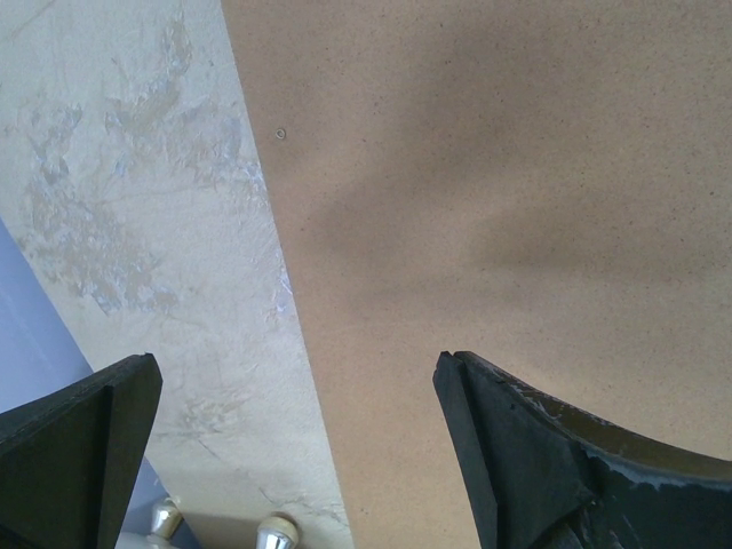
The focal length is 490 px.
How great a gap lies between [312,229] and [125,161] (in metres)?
0.11

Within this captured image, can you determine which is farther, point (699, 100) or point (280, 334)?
point (280, 334)

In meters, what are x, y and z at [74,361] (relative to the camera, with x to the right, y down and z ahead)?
(-0.214, 0.064, 0.343)

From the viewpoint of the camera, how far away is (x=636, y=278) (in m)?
0.16

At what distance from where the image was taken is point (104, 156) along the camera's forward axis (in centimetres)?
23.7

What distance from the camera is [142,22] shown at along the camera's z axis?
0.20 metres

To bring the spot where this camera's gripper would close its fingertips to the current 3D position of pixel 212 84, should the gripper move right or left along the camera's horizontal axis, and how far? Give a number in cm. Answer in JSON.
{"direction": "left", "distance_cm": 4.3}

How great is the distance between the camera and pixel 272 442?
27.6cm

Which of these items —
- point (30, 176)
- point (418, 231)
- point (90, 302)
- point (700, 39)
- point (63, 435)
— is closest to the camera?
point (63, 435)

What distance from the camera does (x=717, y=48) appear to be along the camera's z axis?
0.426ft

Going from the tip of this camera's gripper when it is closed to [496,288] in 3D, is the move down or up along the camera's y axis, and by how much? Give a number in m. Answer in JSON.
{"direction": "up", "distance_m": 0.021}

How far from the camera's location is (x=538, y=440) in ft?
0.30

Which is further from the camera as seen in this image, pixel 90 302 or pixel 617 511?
pixel 90 302

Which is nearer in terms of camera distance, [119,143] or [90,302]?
[119,143]

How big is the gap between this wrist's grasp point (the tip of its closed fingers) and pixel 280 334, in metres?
0.10

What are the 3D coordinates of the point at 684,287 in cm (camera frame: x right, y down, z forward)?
(9.6, 0.4, 15.6)

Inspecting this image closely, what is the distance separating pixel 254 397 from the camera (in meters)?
0.27

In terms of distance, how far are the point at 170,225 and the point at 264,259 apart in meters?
0.06

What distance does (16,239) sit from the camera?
30.1 centimetres

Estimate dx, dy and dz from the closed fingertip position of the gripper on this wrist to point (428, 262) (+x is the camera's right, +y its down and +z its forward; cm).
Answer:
(4.2, -3.1, 4.0)

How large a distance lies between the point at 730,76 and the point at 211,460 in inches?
12.43

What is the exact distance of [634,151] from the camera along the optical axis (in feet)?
0.48

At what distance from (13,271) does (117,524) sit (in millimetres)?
286

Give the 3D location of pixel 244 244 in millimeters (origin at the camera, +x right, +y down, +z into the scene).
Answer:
(-57, -14, 224)

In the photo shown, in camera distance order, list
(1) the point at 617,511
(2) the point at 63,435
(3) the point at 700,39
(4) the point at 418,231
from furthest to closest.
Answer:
(4) the point at 418,231, (3) the point at 700,39, (2) the point at 63,435, (1) the point at 617,511

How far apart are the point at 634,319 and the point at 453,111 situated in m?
0.09

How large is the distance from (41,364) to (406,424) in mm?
288
